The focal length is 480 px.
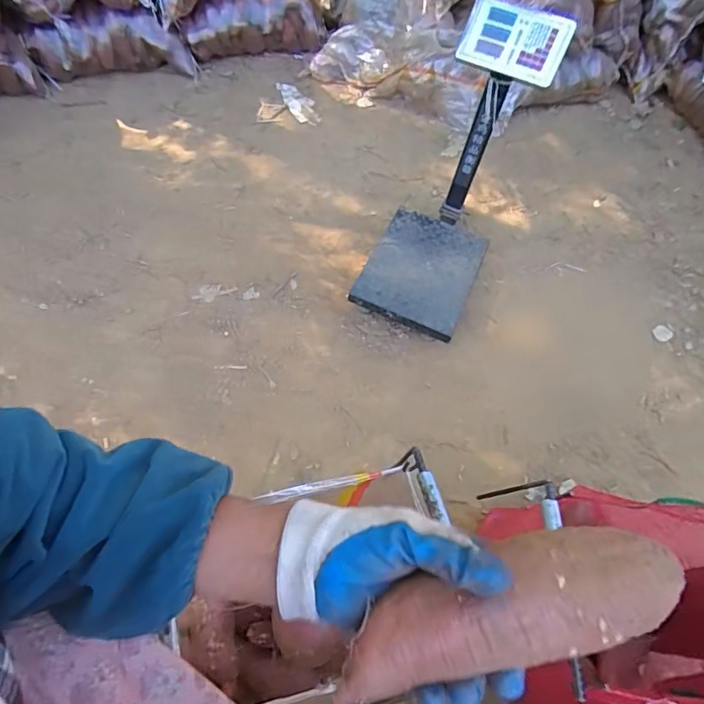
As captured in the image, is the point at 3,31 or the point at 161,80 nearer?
the point at 3,31

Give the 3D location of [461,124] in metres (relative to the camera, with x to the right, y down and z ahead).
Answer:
(0.472, -0.988, 2.080)

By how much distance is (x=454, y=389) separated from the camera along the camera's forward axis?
4.745 ft

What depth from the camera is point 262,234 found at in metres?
1.74

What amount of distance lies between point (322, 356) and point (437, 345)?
0.37 metres

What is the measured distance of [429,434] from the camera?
133.8cm

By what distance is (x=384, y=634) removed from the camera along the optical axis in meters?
0.26

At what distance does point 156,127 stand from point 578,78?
1840 millimetres

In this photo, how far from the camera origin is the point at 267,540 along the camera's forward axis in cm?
29.3

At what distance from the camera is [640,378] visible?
5.031 feet

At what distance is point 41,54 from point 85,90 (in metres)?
0.19

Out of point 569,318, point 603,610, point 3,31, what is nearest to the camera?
point 603,610

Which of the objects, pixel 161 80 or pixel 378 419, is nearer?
pixel 378 419

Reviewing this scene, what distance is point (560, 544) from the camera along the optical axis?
26.1 cm

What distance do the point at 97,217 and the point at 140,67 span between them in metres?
1.00

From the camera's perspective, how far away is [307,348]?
1.46m

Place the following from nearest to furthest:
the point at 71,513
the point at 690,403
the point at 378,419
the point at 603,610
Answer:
the point at 603,610 < the point at 71,513 < the point at 378,419 < the point at 690,403

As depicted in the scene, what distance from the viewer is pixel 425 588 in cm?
26.6

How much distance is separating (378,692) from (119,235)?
1.73 meters

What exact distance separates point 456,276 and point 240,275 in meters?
0.71

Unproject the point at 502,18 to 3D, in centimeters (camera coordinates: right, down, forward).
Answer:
(37.4, -83.2, 119.0)

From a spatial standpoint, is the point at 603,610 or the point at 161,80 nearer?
the point at 603,610

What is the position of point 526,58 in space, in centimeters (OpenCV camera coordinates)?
(43.5, -73.2, 119.5)
